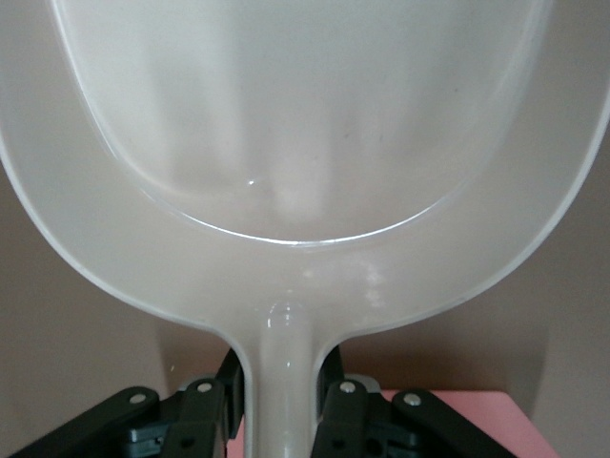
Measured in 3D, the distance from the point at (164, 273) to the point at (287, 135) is 8.1 centimetres.
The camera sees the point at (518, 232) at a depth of 13.1 centimetres.
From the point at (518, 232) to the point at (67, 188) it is 17.2 centimetres.
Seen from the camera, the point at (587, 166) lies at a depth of 12.0 centimetres.
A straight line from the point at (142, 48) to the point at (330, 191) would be 10.4 centimetres long.
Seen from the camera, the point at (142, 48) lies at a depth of 16.0 centimetres.
